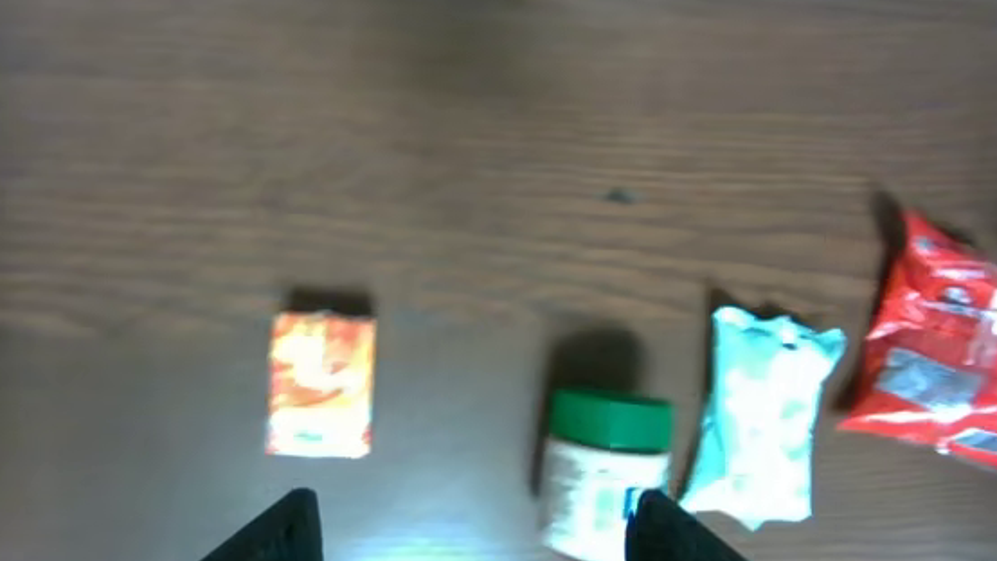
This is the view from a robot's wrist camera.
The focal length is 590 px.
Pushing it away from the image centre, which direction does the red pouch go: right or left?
right

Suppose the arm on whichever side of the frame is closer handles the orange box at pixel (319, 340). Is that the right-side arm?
no

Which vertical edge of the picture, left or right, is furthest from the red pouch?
left

